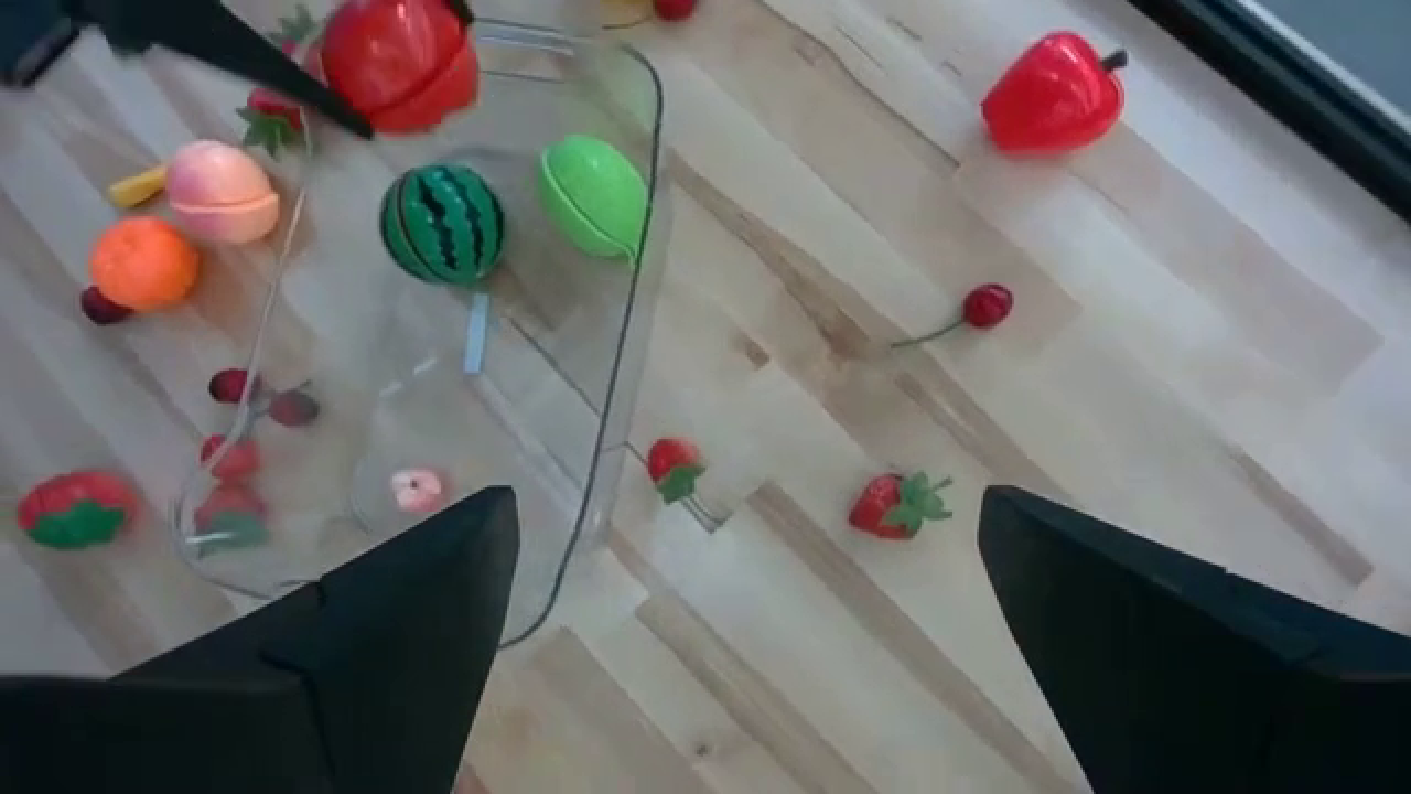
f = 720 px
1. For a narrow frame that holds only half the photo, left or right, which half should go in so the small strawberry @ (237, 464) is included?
left
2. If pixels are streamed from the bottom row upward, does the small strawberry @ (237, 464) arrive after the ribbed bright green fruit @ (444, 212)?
no
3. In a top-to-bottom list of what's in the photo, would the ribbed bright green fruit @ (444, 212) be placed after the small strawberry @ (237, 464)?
no
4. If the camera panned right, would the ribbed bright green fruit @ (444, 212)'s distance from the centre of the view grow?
yes
